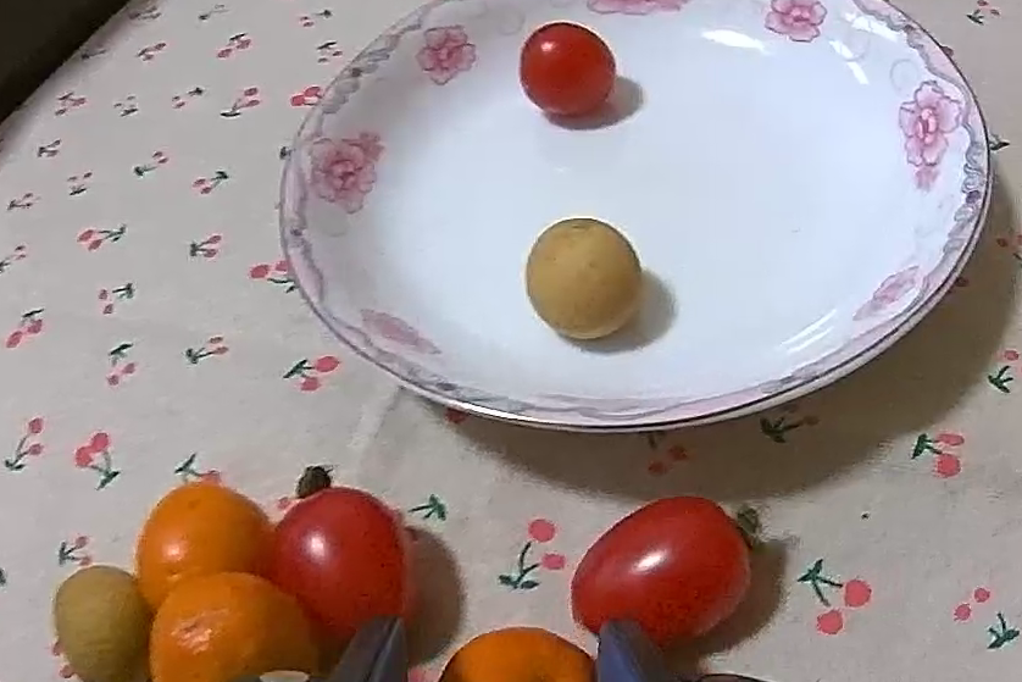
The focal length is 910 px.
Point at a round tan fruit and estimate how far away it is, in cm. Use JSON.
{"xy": [584, 278], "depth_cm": 20.8}
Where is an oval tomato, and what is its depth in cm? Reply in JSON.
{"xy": [661, 565], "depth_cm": 16.9}
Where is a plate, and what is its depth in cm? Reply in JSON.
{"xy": [356, 166], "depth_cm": 25.4}
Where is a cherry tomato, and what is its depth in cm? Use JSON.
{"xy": [566, 68], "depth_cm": 25.3}
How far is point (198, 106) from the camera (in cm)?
33.2
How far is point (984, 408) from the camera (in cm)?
19.5
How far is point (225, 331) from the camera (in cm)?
25.9
